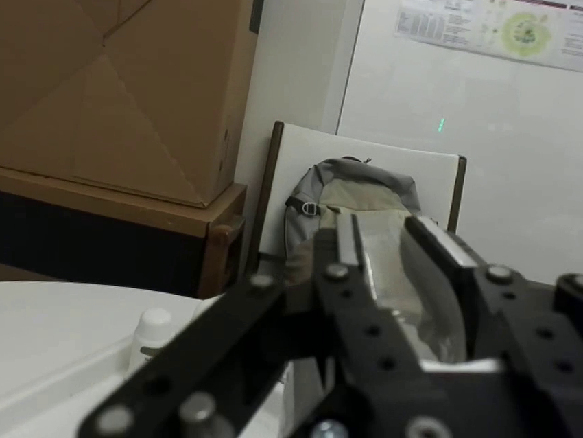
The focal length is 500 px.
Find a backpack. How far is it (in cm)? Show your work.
Pixel: (346, 186)
Opposite edges: (285, 213), (414, 181)
Size in the image = √((414 - 285)² + (213 - 181)²) = 133 px
True size ≈ 27.8 cm
Distance = focal length · true size / size in the image = 500 · 27.8 / 133 = 104.5 cm
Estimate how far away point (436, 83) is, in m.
1.71
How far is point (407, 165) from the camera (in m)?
1.09
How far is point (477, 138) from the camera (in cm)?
173.8
